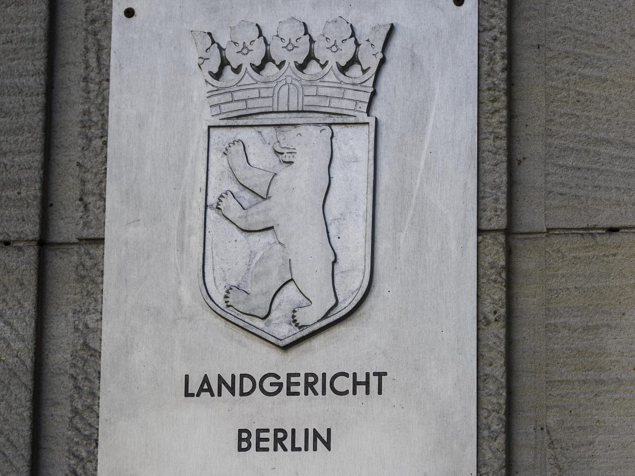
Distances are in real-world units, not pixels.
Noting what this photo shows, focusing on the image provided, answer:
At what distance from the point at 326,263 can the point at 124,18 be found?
111 centimetres

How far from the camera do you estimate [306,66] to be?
3414 millimetres

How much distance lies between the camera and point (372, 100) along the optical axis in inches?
132

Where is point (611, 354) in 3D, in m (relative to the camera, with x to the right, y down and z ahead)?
(0.90, 0.35, 3.19)

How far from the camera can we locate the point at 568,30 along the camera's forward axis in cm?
341

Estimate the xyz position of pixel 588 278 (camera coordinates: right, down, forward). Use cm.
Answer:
(84, 12, 324)

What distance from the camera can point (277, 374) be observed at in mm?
3223

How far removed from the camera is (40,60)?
3.51 metres

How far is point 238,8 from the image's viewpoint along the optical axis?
3.50m

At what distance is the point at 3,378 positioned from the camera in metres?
3.33

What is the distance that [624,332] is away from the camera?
3.20 metres

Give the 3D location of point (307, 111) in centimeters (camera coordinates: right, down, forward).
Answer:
(-3, -40, 336)

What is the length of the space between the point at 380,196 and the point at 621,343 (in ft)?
2.83

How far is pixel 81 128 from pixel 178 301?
2.24 feet

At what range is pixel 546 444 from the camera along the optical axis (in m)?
3.18

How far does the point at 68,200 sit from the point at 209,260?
0.54 meters

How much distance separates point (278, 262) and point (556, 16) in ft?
3.99

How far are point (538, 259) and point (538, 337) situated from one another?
0.24 m
